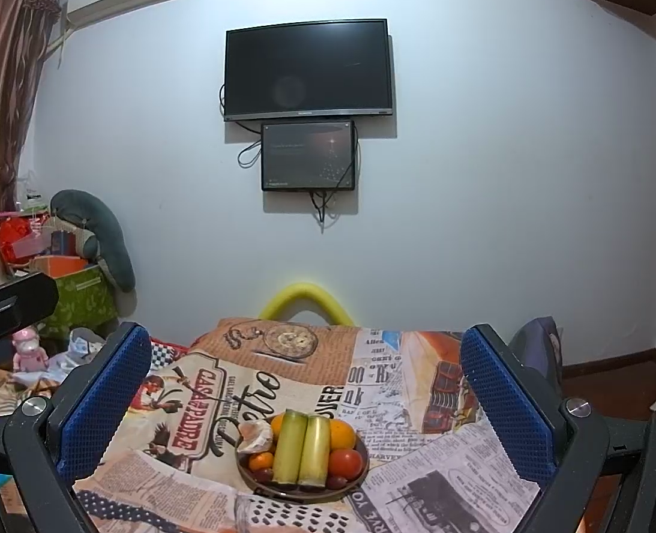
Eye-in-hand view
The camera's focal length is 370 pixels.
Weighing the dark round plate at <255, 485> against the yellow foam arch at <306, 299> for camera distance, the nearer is the dark round plate.
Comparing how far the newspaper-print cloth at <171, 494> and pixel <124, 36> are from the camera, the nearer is the newspaper-print cloth at <171, 494>.
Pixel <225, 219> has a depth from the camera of 1.63 m.
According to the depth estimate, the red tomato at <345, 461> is 0.45 m from the camera.
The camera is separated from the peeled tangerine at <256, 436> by 0.47 m.
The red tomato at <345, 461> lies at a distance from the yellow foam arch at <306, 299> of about 1.20 m.
